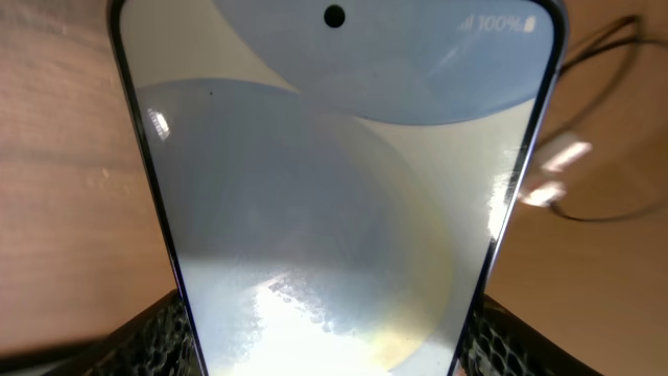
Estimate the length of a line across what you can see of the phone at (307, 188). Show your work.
Actual size ≈ 7.6 cm
Edges: (151, 188), (517, 188)
Size in the image = 517 − 151 = 366 px
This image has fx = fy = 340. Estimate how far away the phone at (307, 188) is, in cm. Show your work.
Distance from the camera = focal length × actual size / size in the image = 340 × 7.6 / 366 = 7.1 cm
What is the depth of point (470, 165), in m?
0.068
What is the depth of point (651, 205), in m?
0.696
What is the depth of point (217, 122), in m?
0.065
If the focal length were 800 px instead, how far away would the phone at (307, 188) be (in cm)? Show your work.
Distance from the camera = focal length × actual size / size in the image = 800 × 7.6 / 366 = 16.6 cm
